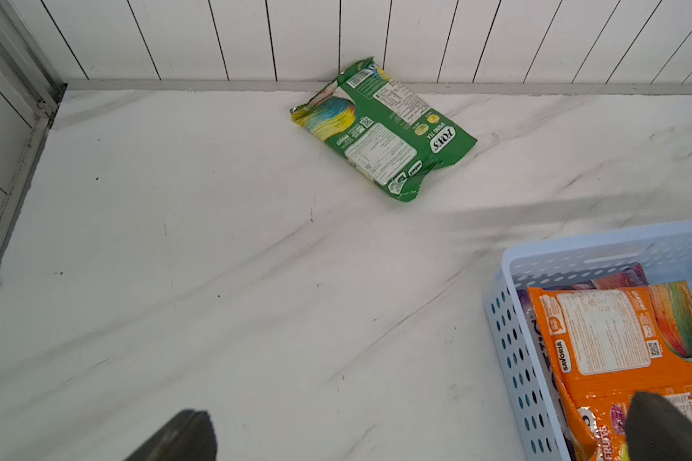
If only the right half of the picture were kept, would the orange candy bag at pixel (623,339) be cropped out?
no

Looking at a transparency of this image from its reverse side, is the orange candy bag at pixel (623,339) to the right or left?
left

